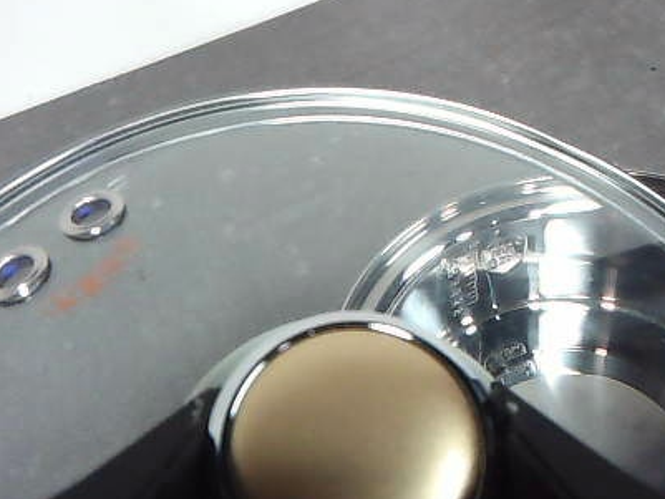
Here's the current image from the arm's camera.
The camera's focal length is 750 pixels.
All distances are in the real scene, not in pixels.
measured distance point [237, 110] to point [297, 15]: 66.6 cm
depth margin point [297, 15] over point [478, 75]: 13.0 cm
point [138, 352] z-depth: 17.1 cm
depth at point [146, 377]: 16.8 cm
point [534, 52] depth (from camera): 69.9 cm
point [237, 110] range from camera: 19.4 cm
point [120, 10] observed depth: 73.6 cm
